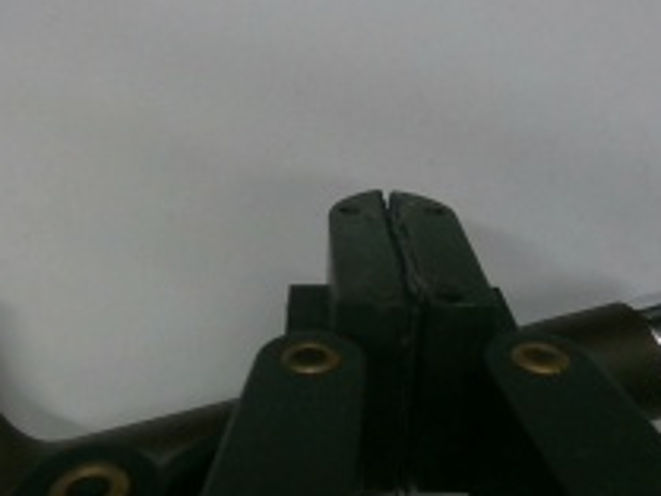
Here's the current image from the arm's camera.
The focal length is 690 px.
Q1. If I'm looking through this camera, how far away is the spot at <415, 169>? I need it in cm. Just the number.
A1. 13.4

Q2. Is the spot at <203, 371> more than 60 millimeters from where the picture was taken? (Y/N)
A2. Y

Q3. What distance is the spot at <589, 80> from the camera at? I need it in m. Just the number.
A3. 0.144

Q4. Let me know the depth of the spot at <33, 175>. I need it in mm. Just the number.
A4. 128

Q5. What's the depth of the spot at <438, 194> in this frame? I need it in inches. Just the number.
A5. 5.2

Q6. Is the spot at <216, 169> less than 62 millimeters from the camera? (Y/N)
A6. N

